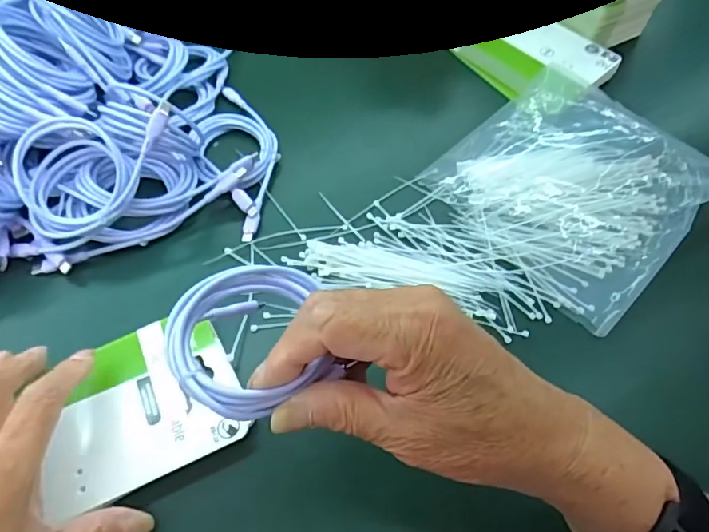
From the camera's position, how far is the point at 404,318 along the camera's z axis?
0.691ft

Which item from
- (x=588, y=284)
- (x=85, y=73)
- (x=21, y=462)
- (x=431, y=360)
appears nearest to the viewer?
(x=431, y=360)

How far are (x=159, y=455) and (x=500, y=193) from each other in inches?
12.41

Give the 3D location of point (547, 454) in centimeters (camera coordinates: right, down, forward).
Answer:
(8.1, 8.0, 21.5)

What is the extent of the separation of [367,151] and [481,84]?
0.481 ft

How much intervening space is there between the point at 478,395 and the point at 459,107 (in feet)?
1.307

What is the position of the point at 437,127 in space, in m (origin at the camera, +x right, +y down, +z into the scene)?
(0.085, -0.142, 0.530)

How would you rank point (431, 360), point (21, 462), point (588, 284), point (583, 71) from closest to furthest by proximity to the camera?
1. point (431, 360)
2. point (21, 462)
3. point (588, 284)
4. point (583, 71)

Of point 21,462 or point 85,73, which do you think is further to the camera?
point 85,73

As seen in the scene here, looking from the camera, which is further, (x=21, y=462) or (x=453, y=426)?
(x=21, y=462)

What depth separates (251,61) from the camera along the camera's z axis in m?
0.562

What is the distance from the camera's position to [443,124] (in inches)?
20.84

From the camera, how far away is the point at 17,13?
0.449m

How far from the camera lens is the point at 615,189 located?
0.438m

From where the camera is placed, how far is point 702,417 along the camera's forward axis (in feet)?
1.465

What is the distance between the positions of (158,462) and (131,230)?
180 millimetres

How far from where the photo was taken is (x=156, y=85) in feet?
1.606

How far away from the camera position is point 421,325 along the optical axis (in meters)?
0.209

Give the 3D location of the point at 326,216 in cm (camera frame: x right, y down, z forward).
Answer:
(-2.3, -4.1, 44.3)

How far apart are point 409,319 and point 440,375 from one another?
26 millimetres

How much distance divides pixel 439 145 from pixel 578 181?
141mm

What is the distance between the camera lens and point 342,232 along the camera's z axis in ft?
1.414
